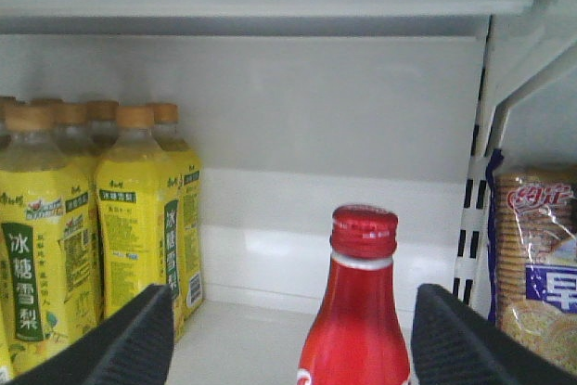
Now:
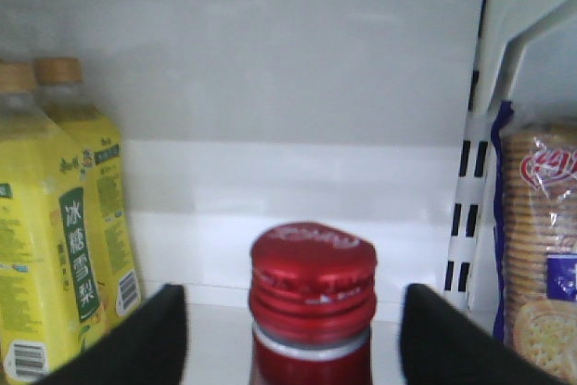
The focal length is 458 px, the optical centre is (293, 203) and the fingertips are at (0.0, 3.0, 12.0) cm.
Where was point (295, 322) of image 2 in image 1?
[356, 247]
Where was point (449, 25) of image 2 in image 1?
[456, 89]
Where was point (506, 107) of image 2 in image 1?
[497, 153]
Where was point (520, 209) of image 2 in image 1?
[507, 230]
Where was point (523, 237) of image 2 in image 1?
[510, 253]
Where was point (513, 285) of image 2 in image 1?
[502, 290]
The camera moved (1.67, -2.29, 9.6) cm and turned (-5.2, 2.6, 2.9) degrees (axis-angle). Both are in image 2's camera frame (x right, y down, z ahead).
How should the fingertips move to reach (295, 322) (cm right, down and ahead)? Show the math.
Same point in image 1: (356, 247)
Lens distortion: small
Corrected for the turn = (356, 247) rotated by (5.2, -2.6, -2.9) degrees = (336, 203)
Parallax in y = 203 − 322 = -119 px
Pixels from centre = 203 − 203 = 0 px
Depth = (focal length × move down − pixels from centre × move ahead) / parallax = (458 × (-2.29) − 0 × 9.6) / (-119) = (-1048.82 − 0) / (-119) = -1048.82 / (-119) = 8.8 cm
Right of the camera = (x − centre x) × depth / focal length = (295 − 293) × 8.8 / 458 = 0.0 cm
Down from the camera = (y − centre y) × depth / focal length = (322 − 203) × 8.8 / 458 = 2.3 cm
From the fingertips = (right, down, depth) − fingertips = (0.0, 2.3, 8.8) − (0.0, 3.0, 12.0) = (0.0, -0.7, -3.2) cm
Between the fingers? no
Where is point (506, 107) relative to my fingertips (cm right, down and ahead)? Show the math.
Same point in image 1: (497, 153)
Lens distortion: small
Corrected for the turn = (497, 153) rotated by (5.2, -2.6, -2.9) degrees = (472, 102)
Parallax in x = 472 − 506 = -34 px
Pixels from centre = 472 − 293 = 179 px
Depth = (focal length × move right − pixels from centre × move ahead) / parallax = (458 × 1.67 − 179 × 9.6) / (-34) = (764.86 − 1718.4) / (-34) = -953.54 / (-34) = 28.0 cm
Right of the camera = (x − centre x) × depth / focal length = (506 − 293) × 28.0 / 458 = 13.0 cm
Down from the camera = (y − centre y) × depth / focal length = (107 − 203) × 28.0 / 458 = -5.9 cm
From the fingertips = (right, down, depth) − fingertips = (13.0, -5.9, 28.0) − (0.0, 3.0, 12.0) = (13.0, -8.9, 16.0) cm
Between the fingers? no
